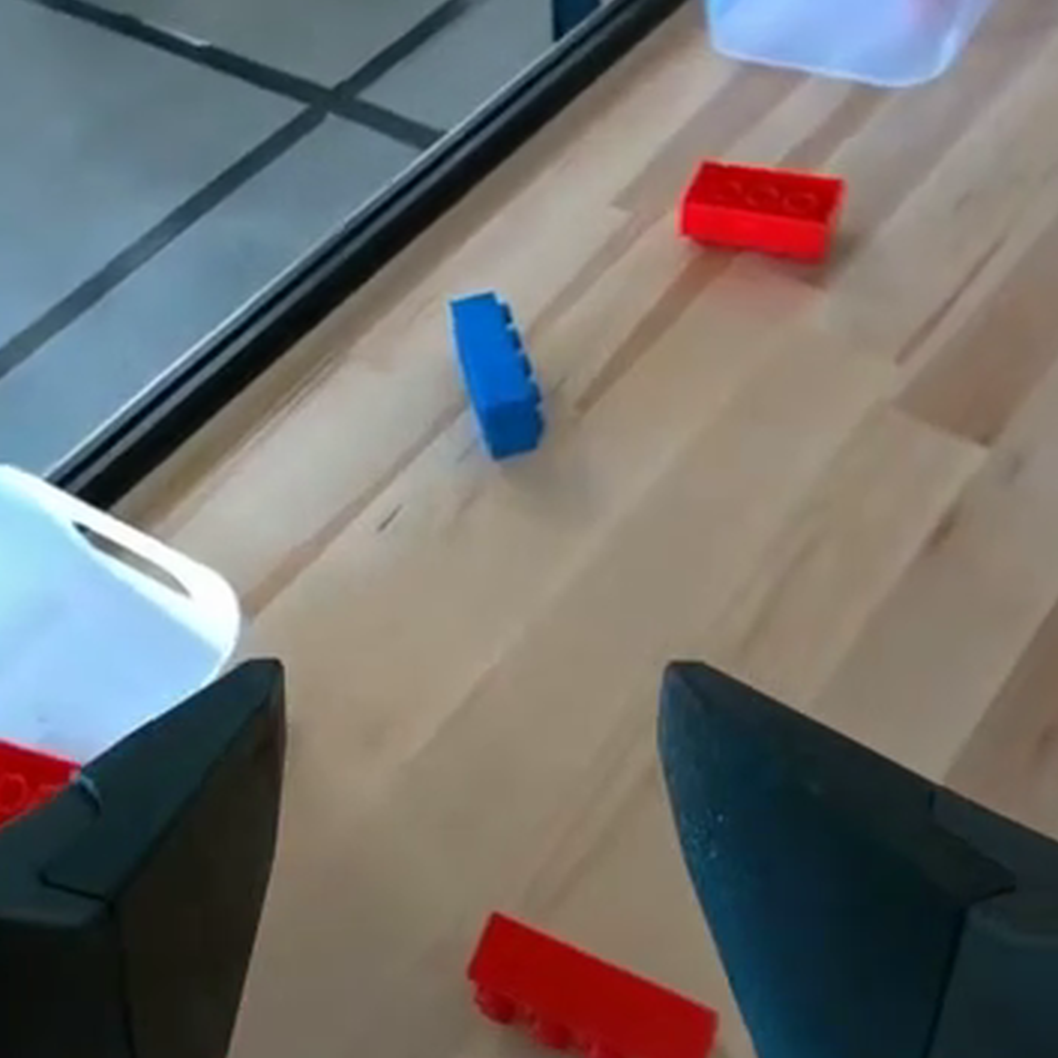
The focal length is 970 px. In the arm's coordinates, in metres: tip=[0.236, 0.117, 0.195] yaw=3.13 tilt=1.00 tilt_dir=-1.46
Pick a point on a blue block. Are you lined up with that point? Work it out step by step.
Blue block: pixel (496, 367)
Where the gripper would land if it went straight down: (581, 1028)
Gap right in the image ≈ -0.007 m
Gap up in the image ≈ 0.237 m
Image right, in the arm's axes = (cos(yaw), sin(yaw)) = (cos(3.13), sin(3.13)) = (-1.000, 0.012)
Image up, in the arm's axes = (-sin(yaw), cos(yaw)) = (-0.012, -1.000)
Move = gap right × image right + gap up × image up = -0.007 × (-1.000, 0.012) + 0.237 × (-0.012, -1.000) = (0.004, -0.237) m
New position = tip + move = (0.236, 0.117) + (0.004, -0.237) = (0.240, -0.120) m
Length of the move = √(0.004² + (-0.237)²) = 0.237 m
Lined up (within 0.02 m)? 0.237 ≥ 0.02, so no
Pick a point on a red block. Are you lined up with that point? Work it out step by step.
Red block: pixel (756, 208)
Where the gripper would land if it went straight down: (581, 1028)
Gap right in the image ≈ 0.113 m
Gap up in the image ≈ 0.321 m
Image right, in the arm's axes = (cos(yaw), sin(yaw)) = (cos(3.13), sin(3.13)) = (-1.000, 0.012)
Image up, in the arm's axes = (-sin(yaw), cos(yaw)) = (-0.012, -1.000)
Move = gap right × image right + gap up × image up = 0.113 × (-1.000, 0.012) + 0.321 × (-0.012, -1.000) = (-0.117, -0.320) m
New position = tip + move = (0.236, 0.117) + (-0.117, -0.320) = (0.119, -0.203) m
Length of the move = √((-0.117)² + (-0.320)²) = 0.341 m
Lined up (within 0.02 m)? 0.341 ≥ 0.02, so no
